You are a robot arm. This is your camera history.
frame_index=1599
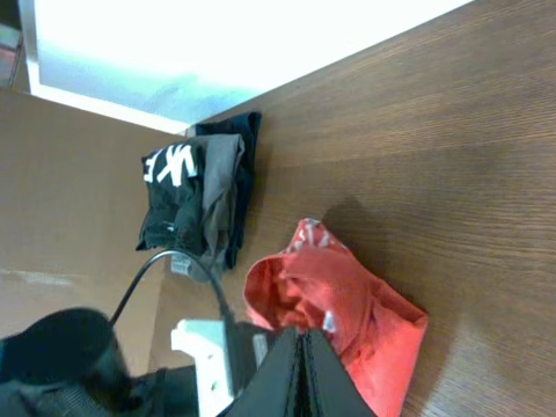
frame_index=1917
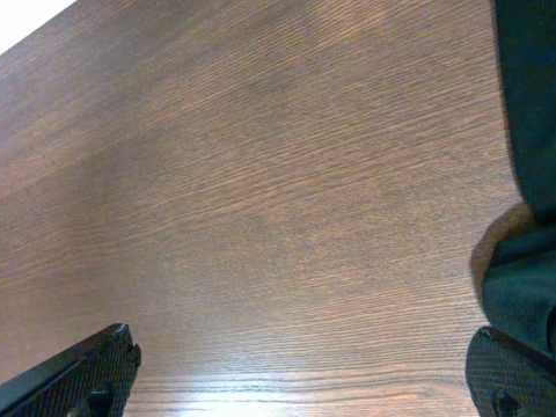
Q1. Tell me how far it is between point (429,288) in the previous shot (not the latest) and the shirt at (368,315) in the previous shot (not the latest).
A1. 6.4 cm

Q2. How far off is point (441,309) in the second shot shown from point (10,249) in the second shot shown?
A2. 48.1 cm

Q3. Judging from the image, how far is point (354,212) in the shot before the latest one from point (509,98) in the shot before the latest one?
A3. 20.4 cm

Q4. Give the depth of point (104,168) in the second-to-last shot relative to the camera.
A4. 99.1 cm

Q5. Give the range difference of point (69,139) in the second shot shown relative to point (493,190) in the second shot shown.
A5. 16.1 cm

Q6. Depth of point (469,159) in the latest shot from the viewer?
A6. 24.8 cm

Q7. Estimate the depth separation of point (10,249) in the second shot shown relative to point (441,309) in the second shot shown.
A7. 20.1 cm

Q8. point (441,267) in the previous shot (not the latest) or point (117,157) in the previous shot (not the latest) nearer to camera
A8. point (441,267) in the previous shot (not the latest)

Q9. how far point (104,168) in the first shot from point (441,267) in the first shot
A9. 89.5 cm

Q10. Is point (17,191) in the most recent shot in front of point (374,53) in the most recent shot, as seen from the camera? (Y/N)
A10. N

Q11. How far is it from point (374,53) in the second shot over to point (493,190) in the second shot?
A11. 12.8 cm

